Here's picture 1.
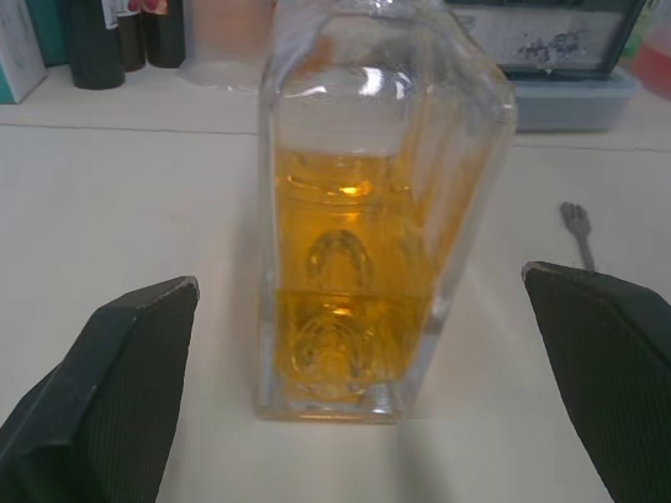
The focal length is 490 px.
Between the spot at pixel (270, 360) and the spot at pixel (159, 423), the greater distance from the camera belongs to the spot at pixel (270, 360).
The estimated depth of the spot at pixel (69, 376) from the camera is 0.061 metres.
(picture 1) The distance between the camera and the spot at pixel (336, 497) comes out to 0.143 metres.
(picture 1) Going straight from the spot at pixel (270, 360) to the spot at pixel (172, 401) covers 0.071 metres.
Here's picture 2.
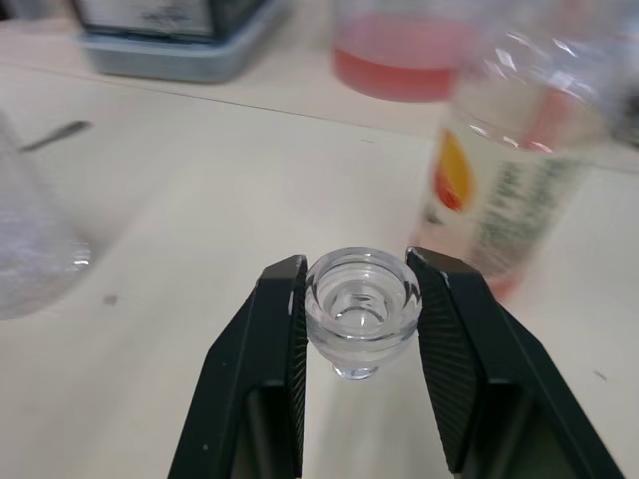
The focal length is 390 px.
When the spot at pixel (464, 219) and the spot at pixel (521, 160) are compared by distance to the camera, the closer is the spot at pixel (521, 160).
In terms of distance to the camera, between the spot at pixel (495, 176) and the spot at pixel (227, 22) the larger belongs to the spot at pixel (227, 22).
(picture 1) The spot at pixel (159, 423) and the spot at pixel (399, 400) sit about 0.103 metres from each other.
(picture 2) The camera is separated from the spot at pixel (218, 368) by 0.062 metres.
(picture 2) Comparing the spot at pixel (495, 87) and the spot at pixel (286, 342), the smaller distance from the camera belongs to the spot at pixel (286, 342).
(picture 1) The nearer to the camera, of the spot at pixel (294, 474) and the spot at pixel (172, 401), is the spot at pixel (172, 401).
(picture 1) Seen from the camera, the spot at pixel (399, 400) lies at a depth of 0.163 metres.
